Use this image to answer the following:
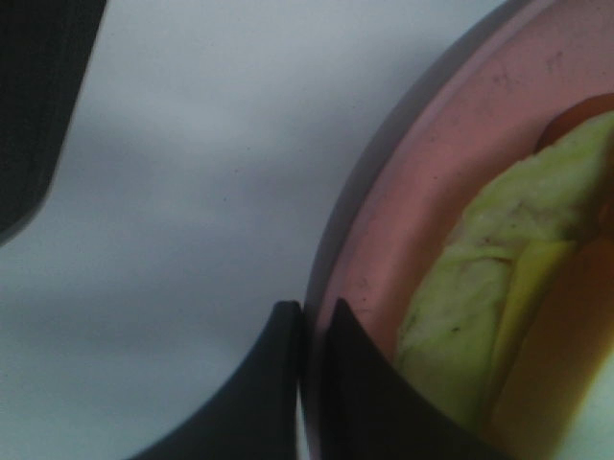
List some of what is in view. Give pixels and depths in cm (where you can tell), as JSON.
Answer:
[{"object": "pink plate", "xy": [403, 183]}, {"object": "sandwich", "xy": [481, 287], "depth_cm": 11.4}, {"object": "white tabletop", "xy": [191, 191], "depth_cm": 22.1}]

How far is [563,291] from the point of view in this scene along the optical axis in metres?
0.108

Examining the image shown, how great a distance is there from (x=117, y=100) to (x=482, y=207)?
155mm

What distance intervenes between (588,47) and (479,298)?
60 mm

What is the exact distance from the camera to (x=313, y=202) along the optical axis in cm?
24.6

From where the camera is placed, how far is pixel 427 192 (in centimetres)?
10.9

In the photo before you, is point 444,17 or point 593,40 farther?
point 444,17

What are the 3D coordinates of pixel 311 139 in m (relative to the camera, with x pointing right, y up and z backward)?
(0.002, 0.035, -0.232)

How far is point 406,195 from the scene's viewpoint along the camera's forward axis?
10.8 centimetres

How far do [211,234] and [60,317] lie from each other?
0.253 feet

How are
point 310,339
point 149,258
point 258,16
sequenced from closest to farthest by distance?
point 310,339
point 258,16
point 149,258

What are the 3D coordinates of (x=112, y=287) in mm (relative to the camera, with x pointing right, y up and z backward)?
(-91, -35, -226)

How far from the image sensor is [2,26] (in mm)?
177

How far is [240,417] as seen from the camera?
69 mm

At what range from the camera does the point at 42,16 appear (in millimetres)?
180

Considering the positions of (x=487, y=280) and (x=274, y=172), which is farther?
(x=274, y=172)

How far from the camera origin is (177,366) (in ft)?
0.829

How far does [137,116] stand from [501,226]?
0.156m
